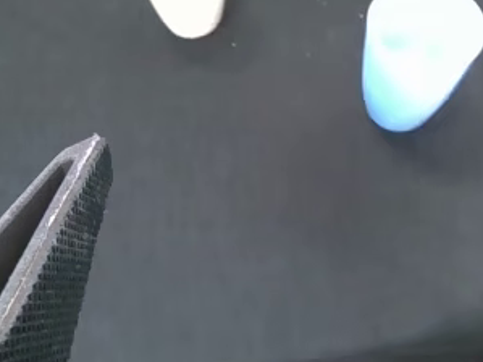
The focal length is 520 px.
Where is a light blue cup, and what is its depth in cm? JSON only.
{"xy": [424, 20], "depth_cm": 37.2}
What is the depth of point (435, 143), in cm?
41.9
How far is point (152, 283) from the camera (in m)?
0.39
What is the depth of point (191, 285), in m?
0.39
